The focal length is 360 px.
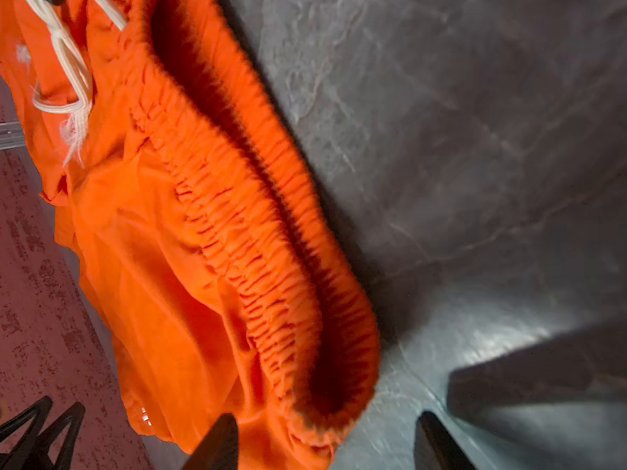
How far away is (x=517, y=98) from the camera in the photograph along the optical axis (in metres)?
0.061

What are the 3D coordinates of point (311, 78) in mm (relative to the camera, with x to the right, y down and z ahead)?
(0, -39, 95)

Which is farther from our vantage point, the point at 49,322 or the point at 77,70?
the point at 49,322

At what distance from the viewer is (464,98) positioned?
2.67 inches

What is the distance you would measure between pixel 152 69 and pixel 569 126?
12.0 centimetres

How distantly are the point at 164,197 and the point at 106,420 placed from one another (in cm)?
74.3

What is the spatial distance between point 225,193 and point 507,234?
0.084m

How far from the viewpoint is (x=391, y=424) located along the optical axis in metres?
0.117

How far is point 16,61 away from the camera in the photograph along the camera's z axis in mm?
363

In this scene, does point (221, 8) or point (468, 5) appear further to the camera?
point (221, 8)

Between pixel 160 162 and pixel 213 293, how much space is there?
0.051 meters

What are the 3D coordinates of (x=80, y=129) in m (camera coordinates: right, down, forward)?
(-0.137, -0.058, 0.215)

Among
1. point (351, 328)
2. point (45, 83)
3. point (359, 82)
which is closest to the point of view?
point (359, 82)

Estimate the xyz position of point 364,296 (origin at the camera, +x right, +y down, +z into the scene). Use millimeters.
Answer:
(15, 16, 103)

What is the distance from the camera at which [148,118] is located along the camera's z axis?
13.1cm

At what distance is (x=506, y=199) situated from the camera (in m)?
0.068

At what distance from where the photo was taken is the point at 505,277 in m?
0.073

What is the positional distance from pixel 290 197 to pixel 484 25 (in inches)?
2.54

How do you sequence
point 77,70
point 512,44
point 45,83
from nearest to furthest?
1. point 512,44
2. point 77,70
3. point 45,83

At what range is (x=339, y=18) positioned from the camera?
0.083 metres

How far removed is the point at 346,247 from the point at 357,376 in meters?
0.034

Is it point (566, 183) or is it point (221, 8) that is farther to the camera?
point (221, 8)

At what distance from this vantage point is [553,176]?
2.41 inches
